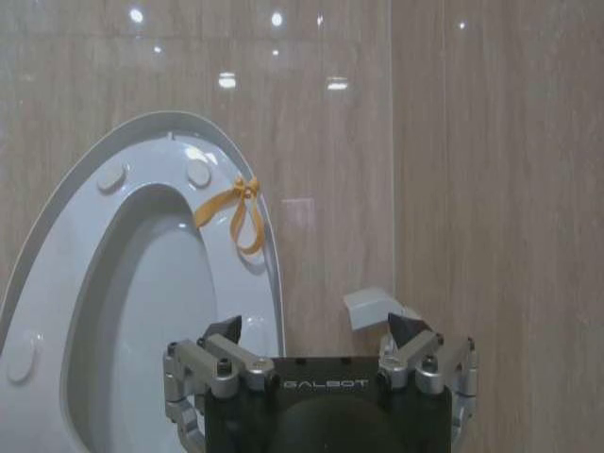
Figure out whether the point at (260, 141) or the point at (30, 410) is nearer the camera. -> In the depth comparison of the point at (30, 410) and the point at (260, 141), the closer one is the point at (30, 410).
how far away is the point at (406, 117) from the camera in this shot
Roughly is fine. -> From where the picture was taken, the point at (406, 117) is about 69 cm away.
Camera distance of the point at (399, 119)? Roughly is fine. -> The image puts the point at (399, 119) at a depth of 73 cm.
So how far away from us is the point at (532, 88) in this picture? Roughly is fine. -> From where the picture was taken, the point at (532, 88) is about 34 cm away.
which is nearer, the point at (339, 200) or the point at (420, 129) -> Weighing the point at (339, 200) against the point at (420, 129) for camera distance, the nearer is the point at (420, 129).
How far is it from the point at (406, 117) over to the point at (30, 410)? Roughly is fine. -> The 3D distance between the point at (406, 117) and the point at (30, 410) comes to 75 cm.
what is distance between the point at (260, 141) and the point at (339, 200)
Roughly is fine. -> A string stretched from the point at (260, 141) to the point at (339, 200) would measure 23 cm.
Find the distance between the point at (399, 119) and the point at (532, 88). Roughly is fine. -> Straight-line distance, the point at (399, 119) to the point at (532, 88): 40 cm.
